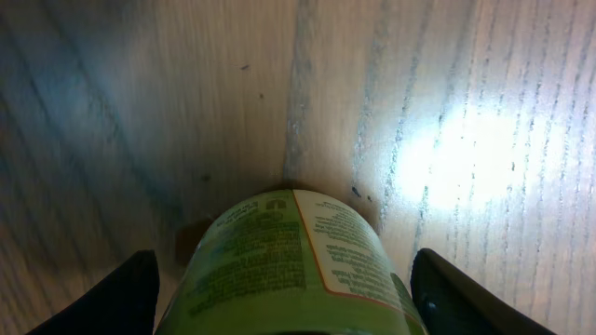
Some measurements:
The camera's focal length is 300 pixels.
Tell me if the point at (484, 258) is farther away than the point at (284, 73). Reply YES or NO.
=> YES
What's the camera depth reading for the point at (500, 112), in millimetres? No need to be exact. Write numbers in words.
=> One hundred three millimetres
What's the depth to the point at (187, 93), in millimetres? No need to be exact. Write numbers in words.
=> Ninety-five millimetres
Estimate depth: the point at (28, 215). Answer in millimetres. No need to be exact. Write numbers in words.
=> One hundred three millimetres
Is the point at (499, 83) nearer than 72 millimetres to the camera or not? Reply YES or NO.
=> NO
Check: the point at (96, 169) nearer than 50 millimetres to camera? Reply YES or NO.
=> NO
